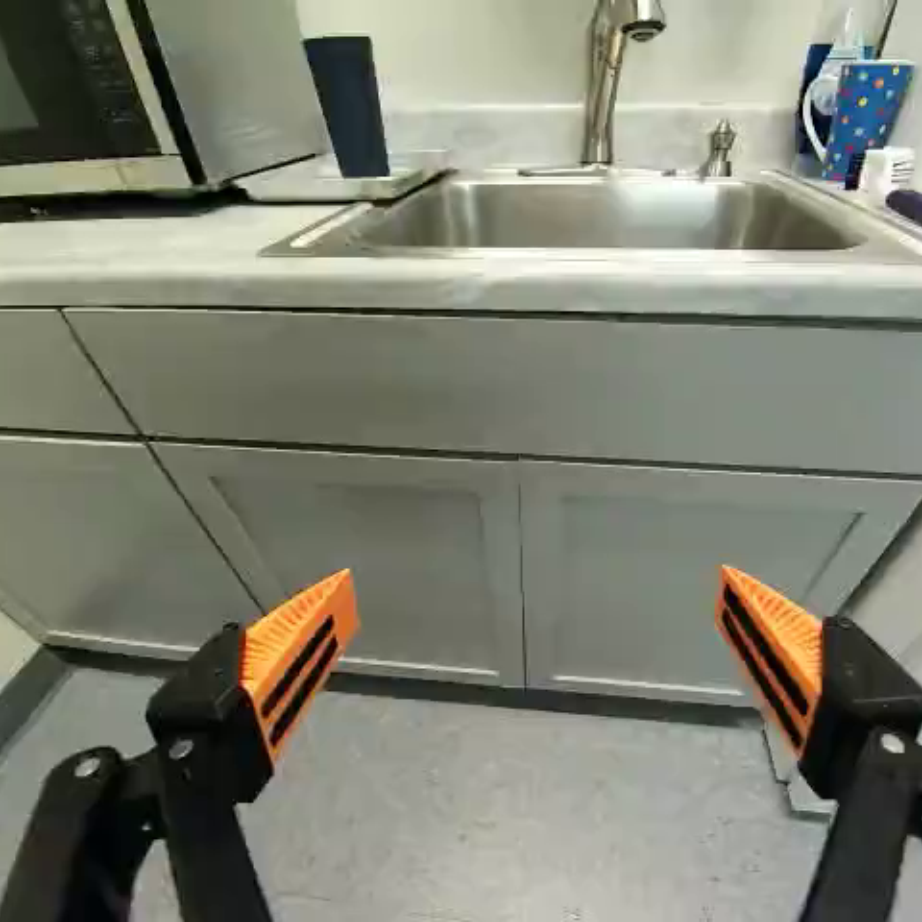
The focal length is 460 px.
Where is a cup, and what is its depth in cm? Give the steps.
Position in the image: (348, 106)
Endpoints: (321, 111), (380, 102)
Size in pixels = √((380 - 321)² + (111 - 102)²) = 60 px
Real size ≈ 8.0 cm
Distance = focal length × real size / size in pixels = 460 × 8.0 / 60 = 61.3 cm
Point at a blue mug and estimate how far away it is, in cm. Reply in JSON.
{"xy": [865, 118], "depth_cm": 61.3}
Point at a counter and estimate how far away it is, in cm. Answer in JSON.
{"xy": [575, 283], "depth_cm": 38.5}
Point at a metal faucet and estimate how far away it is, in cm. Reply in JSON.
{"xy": [607, 77], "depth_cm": 63.9}
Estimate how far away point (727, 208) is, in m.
0.72
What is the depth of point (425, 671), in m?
0.89
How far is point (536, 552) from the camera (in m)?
0.62
